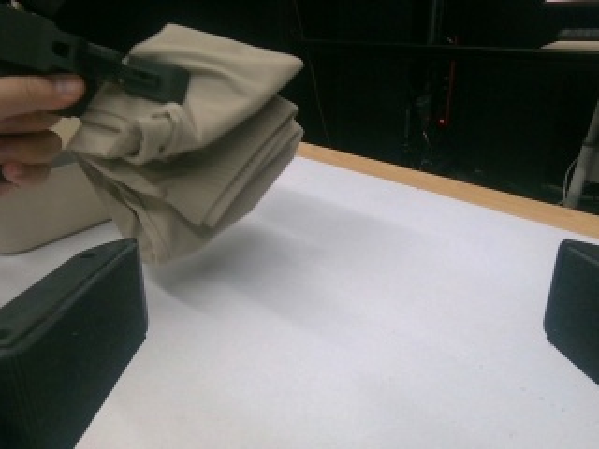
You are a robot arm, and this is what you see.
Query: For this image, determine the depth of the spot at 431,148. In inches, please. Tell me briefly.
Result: Approximately 84.6 in.
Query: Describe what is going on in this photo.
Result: A hand at the left is holding a black device that grips a folded beige cloth above a white table. Two dark gripper fingers show at the left and right edges of the view. The background behind the table is mostly dark.
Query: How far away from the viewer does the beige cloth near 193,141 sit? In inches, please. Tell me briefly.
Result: Depth: 10.2 in.
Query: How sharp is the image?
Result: Somewhat soft and grainy
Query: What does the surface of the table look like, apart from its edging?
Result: It is mostly plain white, with a soft shadow across part of it.
